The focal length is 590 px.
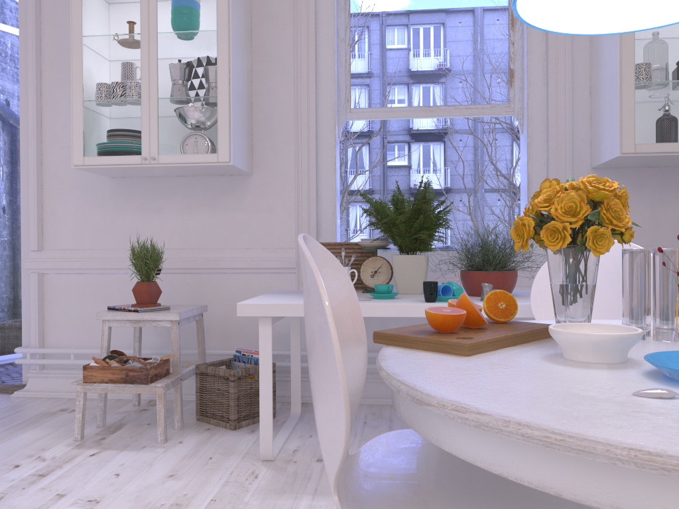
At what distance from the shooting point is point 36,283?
3.32 m

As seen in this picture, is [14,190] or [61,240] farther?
[14,190]

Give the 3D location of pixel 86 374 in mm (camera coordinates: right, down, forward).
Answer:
(-1082, 512, 2515)

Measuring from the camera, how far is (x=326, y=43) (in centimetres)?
323

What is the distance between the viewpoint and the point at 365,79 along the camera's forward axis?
332 cm

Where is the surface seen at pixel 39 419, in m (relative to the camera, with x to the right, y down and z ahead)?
(-1.46, 0.80, 2.87)

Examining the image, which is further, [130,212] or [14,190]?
[14,190]

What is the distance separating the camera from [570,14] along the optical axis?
162 cm

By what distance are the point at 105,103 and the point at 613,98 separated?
7.99 ft

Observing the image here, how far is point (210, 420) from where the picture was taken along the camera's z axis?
9.08 feet

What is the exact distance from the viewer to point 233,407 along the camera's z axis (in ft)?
8.74

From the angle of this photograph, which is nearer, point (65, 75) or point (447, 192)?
point (65, 75)

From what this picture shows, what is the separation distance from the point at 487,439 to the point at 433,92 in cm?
284

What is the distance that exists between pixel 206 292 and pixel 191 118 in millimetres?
966

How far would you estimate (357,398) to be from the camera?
110 centimetres

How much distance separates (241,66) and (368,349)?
1.63 metres

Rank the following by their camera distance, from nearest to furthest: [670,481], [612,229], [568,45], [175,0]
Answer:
1. [670,481]
2. [612,229]
3. [175,0]
4. [568,45]

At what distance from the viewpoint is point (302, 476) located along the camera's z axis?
6.95 feet

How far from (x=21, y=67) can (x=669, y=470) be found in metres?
3.82

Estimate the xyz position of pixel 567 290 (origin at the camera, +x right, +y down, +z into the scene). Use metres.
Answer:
(0.47, 0.08, 1.22)

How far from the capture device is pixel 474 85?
3.26m

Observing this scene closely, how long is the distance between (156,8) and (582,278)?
2.51 meters

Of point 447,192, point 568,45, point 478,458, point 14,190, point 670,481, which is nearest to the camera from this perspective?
point 670,481
